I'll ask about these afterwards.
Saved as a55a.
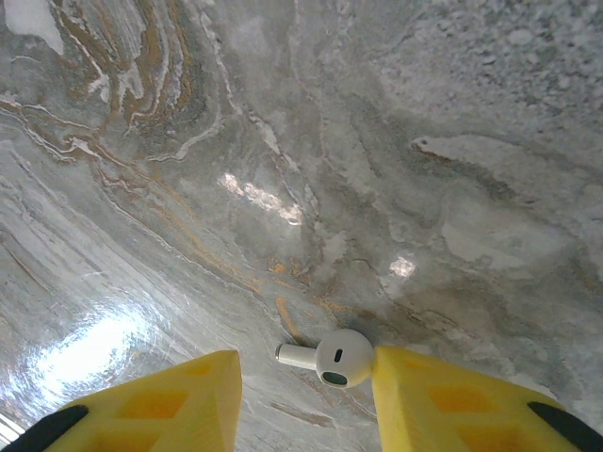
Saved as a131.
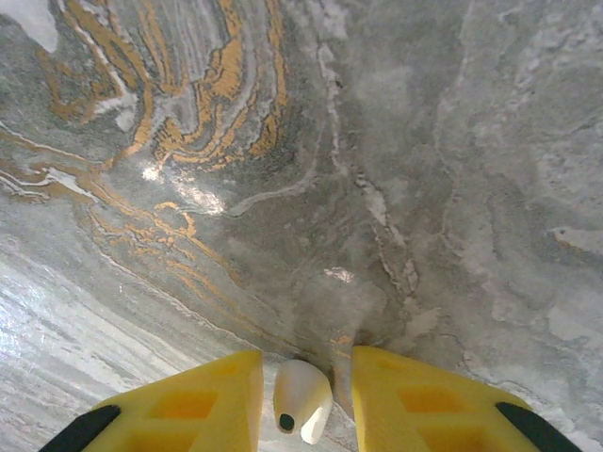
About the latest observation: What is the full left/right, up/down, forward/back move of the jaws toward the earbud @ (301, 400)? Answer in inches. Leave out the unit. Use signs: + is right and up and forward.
-0.1, -0.1, -0.3
